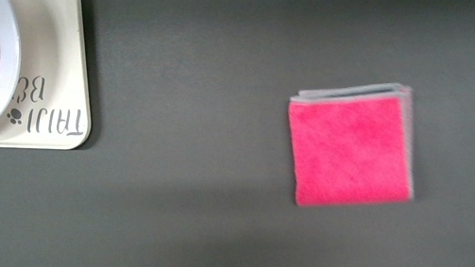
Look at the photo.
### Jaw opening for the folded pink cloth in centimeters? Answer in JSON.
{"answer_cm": 12}

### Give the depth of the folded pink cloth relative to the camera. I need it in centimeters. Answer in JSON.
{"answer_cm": 38}

